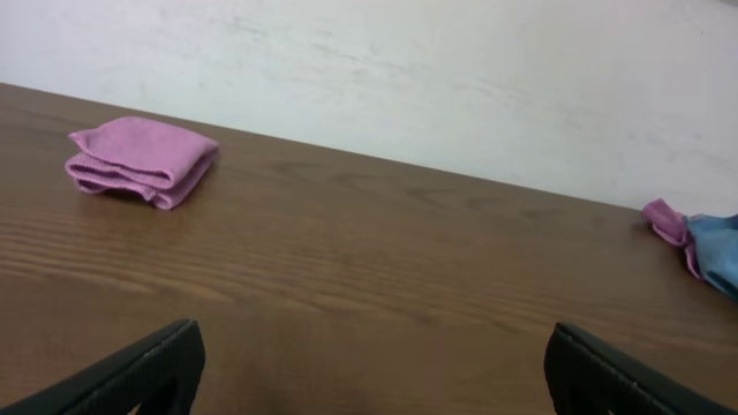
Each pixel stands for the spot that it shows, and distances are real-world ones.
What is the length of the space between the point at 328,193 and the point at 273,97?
0.192 m

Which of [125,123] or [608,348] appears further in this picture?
[125,123]

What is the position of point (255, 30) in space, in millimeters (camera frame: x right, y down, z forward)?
(-164, -249, 521)

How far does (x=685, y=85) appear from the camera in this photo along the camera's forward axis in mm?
621

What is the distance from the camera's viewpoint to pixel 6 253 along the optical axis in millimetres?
290

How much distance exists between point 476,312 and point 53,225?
0.396 meters

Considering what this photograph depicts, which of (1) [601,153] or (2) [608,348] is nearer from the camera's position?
(2) [608,348]

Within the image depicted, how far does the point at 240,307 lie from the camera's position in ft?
0.995

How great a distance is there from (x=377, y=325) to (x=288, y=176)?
0.256m

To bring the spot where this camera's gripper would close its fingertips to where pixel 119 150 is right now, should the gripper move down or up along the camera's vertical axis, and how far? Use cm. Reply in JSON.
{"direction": "up", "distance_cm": 9.0}

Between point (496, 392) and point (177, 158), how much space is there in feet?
1.213

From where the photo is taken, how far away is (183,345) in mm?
87

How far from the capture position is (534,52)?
0.571 m

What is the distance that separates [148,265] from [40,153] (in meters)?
0.226

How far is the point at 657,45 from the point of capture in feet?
1.910

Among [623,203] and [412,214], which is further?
[623,203]

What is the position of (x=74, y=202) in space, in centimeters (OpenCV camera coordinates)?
(-28.7, -0.6, 35.6)

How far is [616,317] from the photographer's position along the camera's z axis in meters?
0.424

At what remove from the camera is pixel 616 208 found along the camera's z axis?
2.382 ft

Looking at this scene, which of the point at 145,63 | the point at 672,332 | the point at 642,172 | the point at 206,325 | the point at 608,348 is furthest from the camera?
the point at 642,172

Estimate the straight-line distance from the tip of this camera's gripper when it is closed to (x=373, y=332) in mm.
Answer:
234

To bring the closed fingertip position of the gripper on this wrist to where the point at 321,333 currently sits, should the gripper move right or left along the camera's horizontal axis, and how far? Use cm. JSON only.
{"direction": "left", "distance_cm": 4.1}

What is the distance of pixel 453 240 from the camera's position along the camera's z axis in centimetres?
47.4

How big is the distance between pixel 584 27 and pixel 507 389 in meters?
0.534

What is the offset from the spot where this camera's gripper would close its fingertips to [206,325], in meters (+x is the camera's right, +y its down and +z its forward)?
(-0.124, 0.055, 0.186)

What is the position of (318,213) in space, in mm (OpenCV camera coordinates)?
(-64, 6, 445)

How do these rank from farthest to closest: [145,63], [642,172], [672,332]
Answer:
1. [642,172]
2. [145,63]
3. [672,332]
